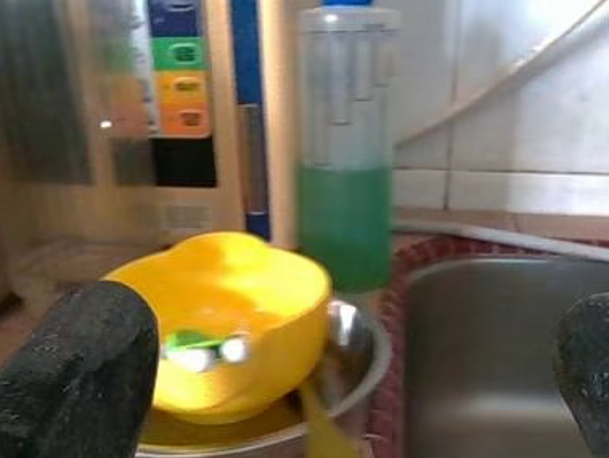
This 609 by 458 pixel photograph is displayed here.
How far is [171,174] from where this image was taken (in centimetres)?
42.9

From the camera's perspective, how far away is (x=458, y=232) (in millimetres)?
520

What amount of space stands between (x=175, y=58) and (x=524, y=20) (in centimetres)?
29.8

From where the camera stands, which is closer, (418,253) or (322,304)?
(322,304)

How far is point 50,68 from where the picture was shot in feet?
1.174

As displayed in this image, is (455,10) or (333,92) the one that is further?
(455,10)

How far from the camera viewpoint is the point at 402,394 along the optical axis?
335 millimetres

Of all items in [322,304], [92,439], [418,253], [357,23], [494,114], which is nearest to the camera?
[92,439]

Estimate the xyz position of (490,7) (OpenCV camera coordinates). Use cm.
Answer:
(15.3, -18.1, 53.8)

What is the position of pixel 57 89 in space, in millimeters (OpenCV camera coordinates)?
(-136, -76, 363)

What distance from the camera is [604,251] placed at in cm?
49.4

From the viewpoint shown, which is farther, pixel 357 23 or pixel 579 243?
pixel 579 243

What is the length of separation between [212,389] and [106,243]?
0.196 metres

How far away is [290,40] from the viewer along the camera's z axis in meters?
0.393

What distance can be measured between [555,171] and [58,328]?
21.70 inches

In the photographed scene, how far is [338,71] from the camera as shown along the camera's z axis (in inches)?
15.01

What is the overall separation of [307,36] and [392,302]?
173 mm

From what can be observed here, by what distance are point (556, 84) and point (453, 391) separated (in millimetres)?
272

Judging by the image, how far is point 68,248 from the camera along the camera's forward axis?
0.397 meters

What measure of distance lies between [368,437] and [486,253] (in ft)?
0.889

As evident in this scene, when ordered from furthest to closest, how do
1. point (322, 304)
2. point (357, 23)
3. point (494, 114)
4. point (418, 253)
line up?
point (494, 114), point (418, 253), point (357, 23), point (322, 304)

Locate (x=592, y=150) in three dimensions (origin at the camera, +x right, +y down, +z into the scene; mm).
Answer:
(249, -68, 558)

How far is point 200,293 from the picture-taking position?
35.1 centimetres
